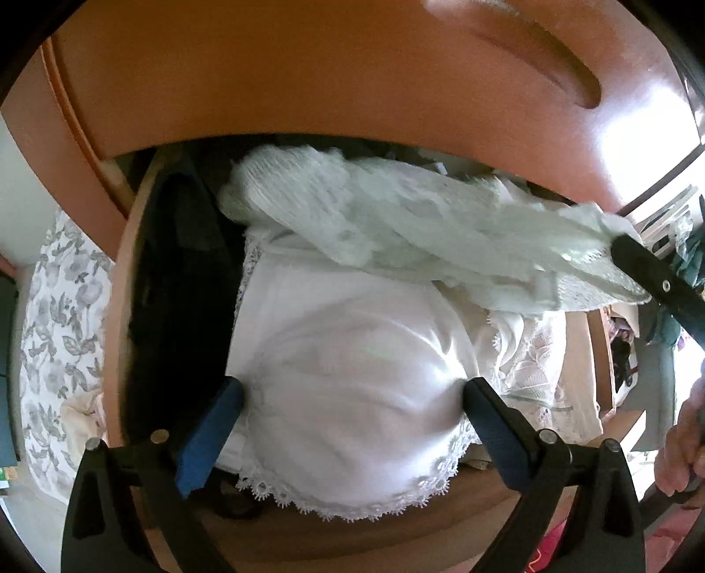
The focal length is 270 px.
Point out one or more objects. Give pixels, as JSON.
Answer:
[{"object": "wooden drawer", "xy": [119, 309]}, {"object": "pale green lace garment", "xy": [375, 212]}]

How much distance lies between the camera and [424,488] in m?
0.097

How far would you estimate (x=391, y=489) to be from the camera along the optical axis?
0.091 meters

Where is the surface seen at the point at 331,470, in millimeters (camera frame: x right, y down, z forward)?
(-7, 64, 89)

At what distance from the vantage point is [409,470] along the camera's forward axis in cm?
9.4

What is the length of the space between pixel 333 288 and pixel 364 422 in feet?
0.171

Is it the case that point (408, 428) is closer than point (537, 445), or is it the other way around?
point (537, 445)

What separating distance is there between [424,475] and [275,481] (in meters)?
0.064

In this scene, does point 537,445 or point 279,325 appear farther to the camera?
point 279,325

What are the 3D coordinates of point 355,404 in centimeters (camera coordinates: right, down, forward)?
(0.2, 3.6, 9.0)

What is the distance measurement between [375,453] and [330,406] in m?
0.025

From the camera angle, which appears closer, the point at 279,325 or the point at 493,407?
the point at 493,407

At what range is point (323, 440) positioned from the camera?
0.090 meters

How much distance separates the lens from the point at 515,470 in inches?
2.40

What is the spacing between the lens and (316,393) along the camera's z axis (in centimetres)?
9.3

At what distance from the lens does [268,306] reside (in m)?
0.106

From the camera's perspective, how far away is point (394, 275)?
10.7cm

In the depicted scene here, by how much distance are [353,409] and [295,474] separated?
4.0 centimetres
